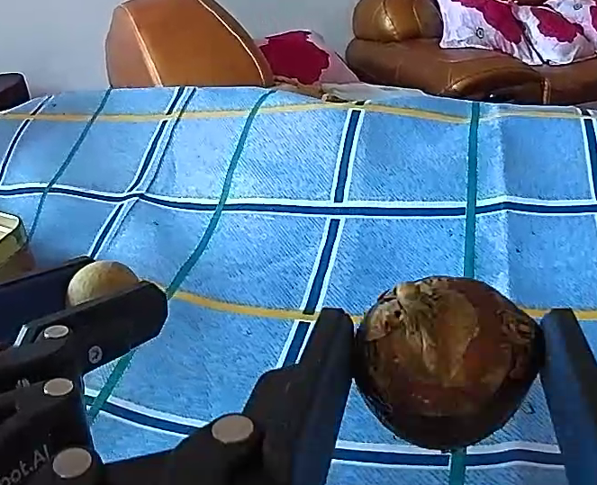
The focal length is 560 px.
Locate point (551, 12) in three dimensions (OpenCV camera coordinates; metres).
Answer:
(1.202, -1.130, 2.324)

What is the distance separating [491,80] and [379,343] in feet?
6.85

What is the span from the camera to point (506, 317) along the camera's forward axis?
109 mm

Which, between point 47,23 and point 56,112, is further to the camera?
point 47,23

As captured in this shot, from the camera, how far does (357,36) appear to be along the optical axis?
8.427ft

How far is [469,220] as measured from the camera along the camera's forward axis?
0.987ft

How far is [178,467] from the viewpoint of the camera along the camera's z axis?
0.08 metres

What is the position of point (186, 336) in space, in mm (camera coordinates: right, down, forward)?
(-58, 48, 275)

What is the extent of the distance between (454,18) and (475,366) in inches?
94.81

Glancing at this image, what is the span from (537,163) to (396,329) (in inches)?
9.45

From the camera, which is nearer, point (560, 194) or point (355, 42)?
point (560, 194)

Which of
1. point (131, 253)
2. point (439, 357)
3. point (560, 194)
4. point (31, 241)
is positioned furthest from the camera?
point (31, 241)

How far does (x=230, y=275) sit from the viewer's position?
312mm

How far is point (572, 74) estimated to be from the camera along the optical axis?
209.6cm

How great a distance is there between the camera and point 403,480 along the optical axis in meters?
0.19

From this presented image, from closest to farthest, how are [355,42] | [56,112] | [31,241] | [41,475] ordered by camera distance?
[41,475] < [31,241] < [56,112] < [355,42]

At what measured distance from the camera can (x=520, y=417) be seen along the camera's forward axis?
0.20m

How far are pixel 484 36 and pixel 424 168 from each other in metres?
2.10

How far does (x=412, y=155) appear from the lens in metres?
0.33

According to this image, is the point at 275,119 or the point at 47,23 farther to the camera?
the point at 47,23

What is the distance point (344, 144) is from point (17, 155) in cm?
29.7

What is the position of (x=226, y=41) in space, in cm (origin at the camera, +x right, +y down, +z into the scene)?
(-19.4, -48.1, 129.4)

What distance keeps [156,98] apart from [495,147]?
0.27 m
